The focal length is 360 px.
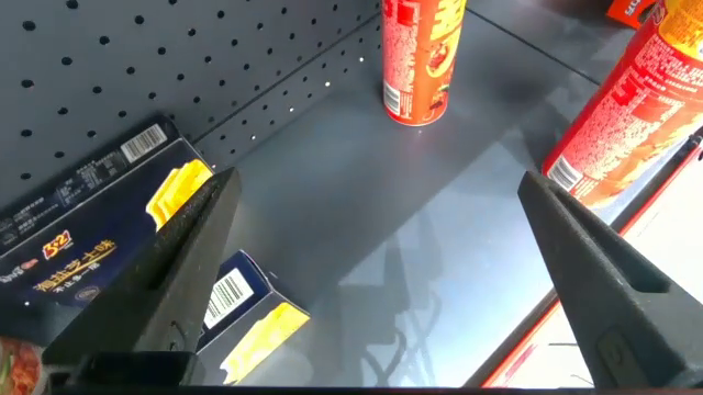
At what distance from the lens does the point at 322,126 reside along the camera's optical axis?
1.230 ft

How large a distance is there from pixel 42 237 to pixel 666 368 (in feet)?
1.019

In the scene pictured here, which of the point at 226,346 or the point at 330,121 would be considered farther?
the point at 330,121

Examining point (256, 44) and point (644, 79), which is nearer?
point (644, 79)

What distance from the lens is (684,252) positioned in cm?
29.2

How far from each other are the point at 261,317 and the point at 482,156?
0.824 feet

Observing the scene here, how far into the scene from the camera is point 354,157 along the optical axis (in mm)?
356

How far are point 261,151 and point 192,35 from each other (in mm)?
134

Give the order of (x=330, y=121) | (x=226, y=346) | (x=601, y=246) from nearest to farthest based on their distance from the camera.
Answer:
(x=601, y=246), (x=226, y=346), (x=330, y=121)

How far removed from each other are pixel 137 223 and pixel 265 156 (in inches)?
5.23

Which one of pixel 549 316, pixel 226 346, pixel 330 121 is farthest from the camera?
pixel 330 121

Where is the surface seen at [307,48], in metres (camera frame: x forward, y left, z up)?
(0.328, 0.040, 0.142)

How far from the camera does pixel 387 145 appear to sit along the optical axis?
359 millimetres

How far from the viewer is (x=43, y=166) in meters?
0.242

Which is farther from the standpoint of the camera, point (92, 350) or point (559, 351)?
point (559, 351)

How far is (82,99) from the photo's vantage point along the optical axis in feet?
0.760

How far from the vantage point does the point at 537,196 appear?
11.4cm

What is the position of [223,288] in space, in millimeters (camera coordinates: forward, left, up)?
(200, 71, -47)

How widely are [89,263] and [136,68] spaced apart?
152mm

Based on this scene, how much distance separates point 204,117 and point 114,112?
6.9 cm

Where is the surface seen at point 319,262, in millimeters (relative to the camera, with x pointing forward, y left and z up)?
(312, 27, -51)

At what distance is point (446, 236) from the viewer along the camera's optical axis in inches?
12.34

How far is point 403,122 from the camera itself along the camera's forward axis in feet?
1.198
